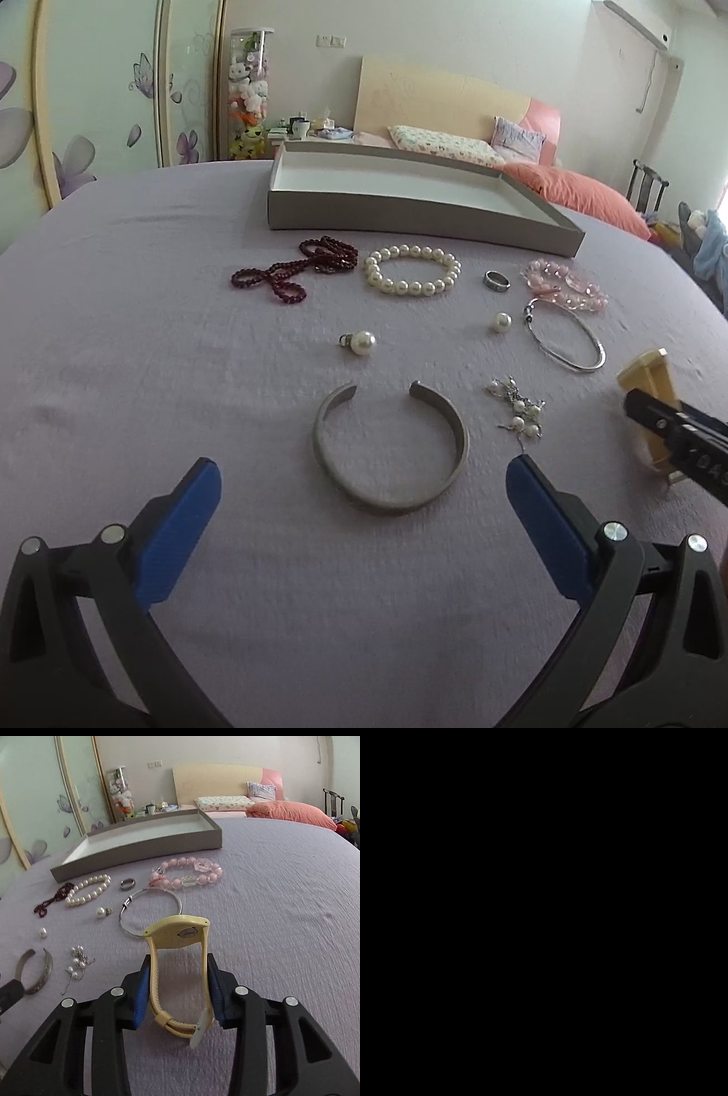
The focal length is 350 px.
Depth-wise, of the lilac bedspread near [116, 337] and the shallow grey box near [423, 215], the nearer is the lilac bedspread.
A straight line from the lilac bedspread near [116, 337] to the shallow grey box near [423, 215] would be 10 in long.
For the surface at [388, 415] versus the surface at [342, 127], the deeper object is the surface at [342, 127].
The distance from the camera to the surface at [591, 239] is 16 in.
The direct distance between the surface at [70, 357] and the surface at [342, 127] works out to 90 in.
